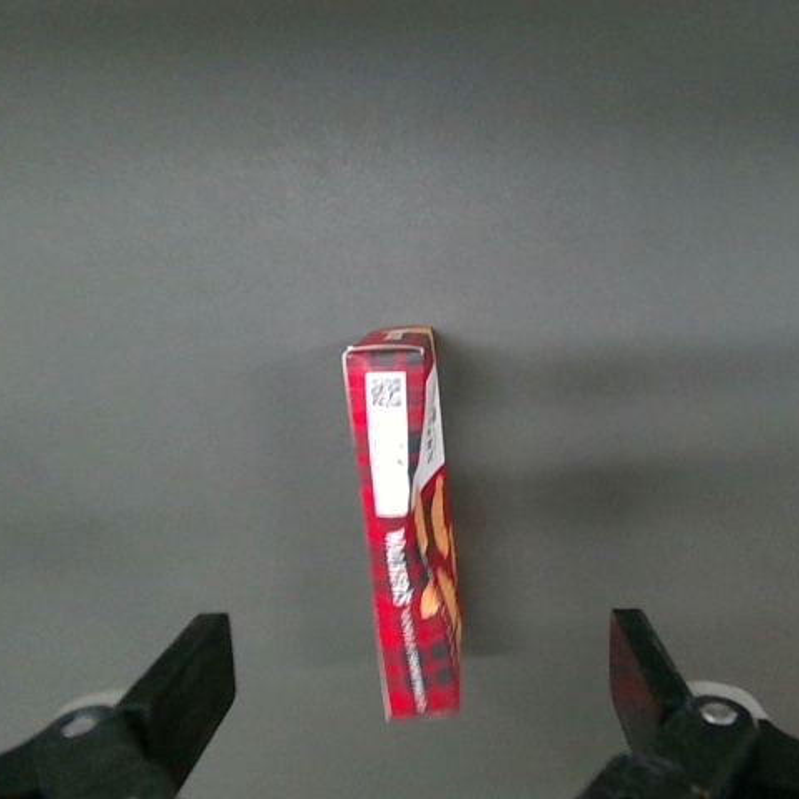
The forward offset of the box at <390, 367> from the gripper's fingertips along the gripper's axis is 16.5 cm.
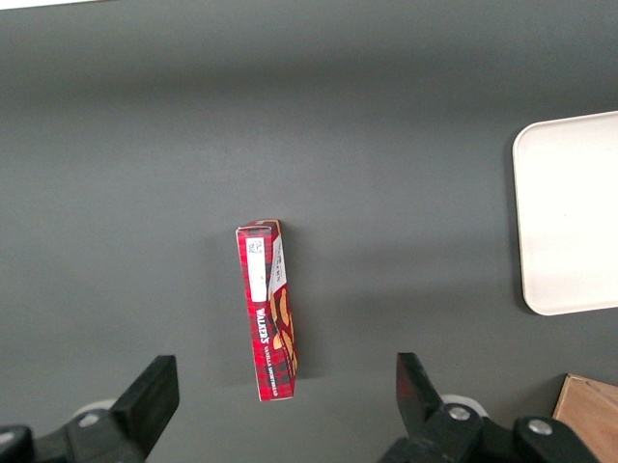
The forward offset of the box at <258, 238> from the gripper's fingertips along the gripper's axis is 27.0 cm.
